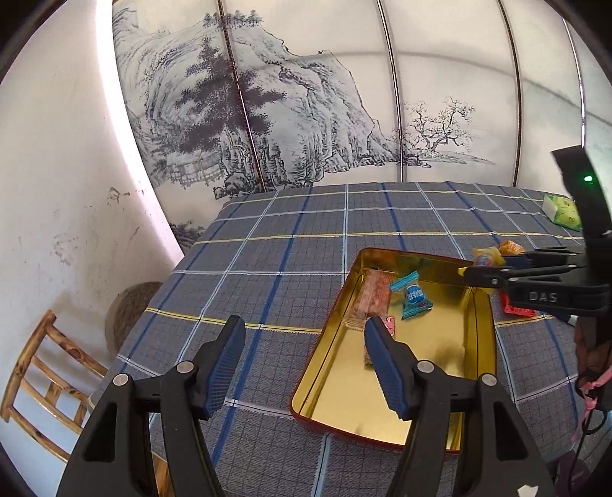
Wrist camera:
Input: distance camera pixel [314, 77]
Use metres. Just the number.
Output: 0.567
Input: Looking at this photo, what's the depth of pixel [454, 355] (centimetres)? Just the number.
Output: 21.4
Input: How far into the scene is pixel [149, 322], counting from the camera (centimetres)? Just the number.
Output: 33.6
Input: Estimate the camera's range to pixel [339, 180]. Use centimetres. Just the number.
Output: 78.1
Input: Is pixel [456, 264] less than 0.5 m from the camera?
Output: yes
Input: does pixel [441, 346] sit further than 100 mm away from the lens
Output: yes
